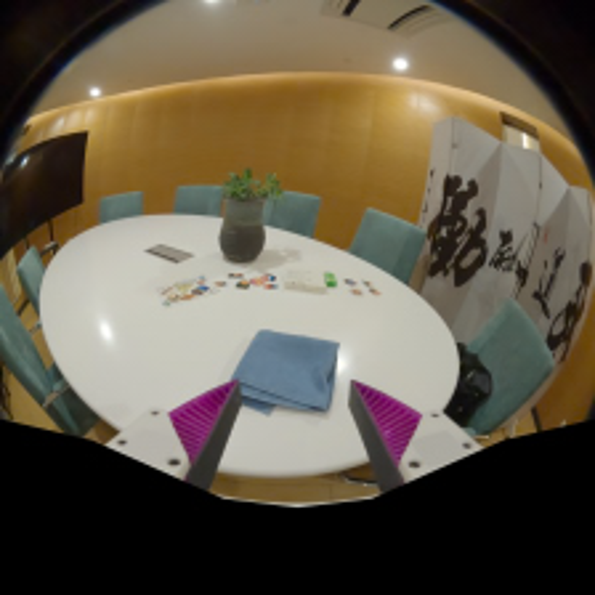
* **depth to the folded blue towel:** 487 mm
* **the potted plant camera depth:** 879 mm
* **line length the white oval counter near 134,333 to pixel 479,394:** 1143 mm
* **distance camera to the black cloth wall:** not found
